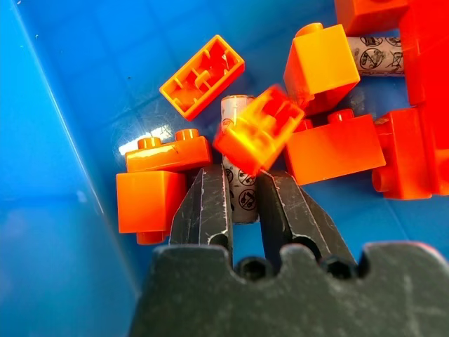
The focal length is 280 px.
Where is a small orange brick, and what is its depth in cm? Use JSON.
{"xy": [259, 130], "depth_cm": 8.1}
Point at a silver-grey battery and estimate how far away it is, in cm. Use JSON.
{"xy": [242, 189], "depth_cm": 10.7}
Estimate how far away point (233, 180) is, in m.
0.11
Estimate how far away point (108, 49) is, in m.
0.12
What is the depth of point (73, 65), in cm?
12.0
